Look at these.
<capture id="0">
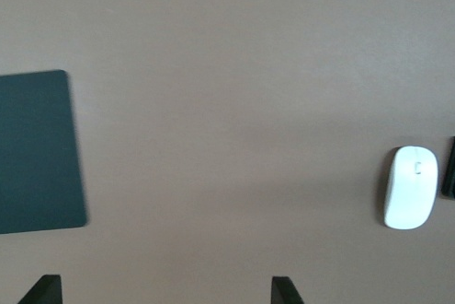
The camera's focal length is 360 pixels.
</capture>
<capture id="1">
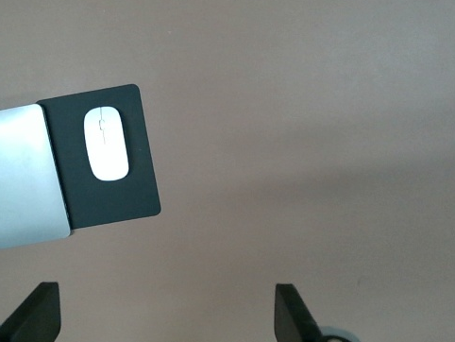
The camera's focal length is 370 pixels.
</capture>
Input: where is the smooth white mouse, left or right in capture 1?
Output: Left
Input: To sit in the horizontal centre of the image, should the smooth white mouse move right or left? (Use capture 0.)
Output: Left
